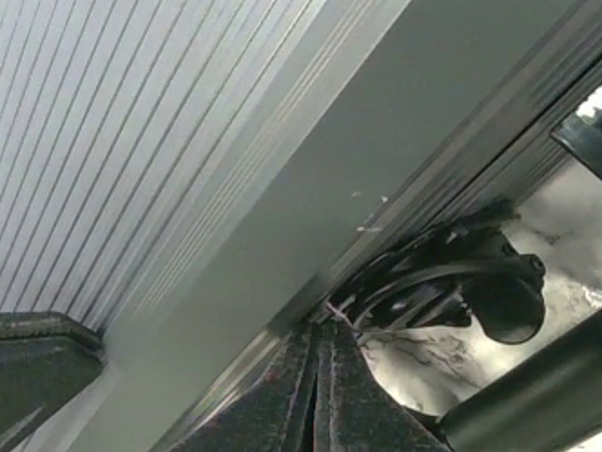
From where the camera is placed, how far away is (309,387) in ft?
0.34

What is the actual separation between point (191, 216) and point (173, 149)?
1.2 cm

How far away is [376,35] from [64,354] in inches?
3.63

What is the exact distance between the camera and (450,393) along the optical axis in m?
0.21

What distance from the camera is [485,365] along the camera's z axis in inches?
8.03

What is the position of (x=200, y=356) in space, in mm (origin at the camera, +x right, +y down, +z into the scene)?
(-19, 25, 135)

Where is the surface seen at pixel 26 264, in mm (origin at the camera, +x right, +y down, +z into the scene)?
(-63, 9, 168)

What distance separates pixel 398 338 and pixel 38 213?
4.55 inches

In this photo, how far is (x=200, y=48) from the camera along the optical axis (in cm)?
11.0

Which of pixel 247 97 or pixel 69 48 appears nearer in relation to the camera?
pixel 247 97

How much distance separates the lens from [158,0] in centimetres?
11.5

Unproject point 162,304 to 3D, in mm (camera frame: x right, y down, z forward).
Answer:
(-25, 14, 130)

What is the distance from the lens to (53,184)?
15.1 cm

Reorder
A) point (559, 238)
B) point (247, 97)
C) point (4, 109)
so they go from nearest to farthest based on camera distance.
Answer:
point (247, 97)
point (4, 109)
point (559, 238)

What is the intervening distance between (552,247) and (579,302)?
16mm

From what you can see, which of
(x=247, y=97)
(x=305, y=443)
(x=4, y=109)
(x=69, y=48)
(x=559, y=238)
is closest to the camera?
(x=305, y=443)

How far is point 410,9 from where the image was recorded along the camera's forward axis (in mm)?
84

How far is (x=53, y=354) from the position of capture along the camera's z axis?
141 mm

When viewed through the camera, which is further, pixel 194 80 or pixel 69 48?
pixel 69 48

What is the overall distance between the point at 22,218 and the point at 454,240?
0.316ft

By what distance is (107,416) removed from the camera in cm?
15.7

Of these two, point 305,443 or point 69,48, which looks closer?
point 305,443

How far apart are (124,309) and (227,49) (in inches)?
2.32
